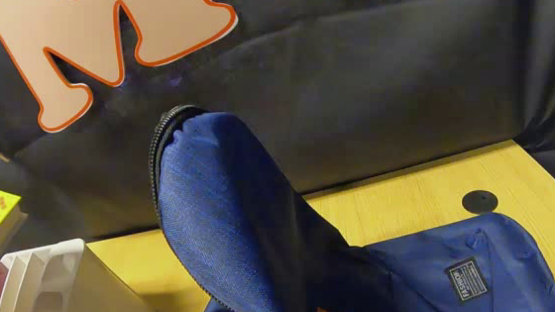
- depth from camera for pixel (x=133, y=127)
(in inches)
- Approx. 17.9 inches
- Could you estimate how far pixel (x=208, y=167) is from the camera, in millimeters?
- Approx. 120 millimeters
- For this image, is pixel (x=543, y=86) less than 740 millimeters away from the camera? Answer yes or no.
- Yes
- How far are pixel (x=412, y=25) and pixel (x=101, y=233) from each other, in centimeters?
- Approx. 74.4 centimeters
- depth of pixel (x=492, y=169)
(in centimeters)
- Approx. 42.8 centimeters
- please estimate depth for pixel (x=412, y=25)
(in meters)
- Approx. 0.361 meters
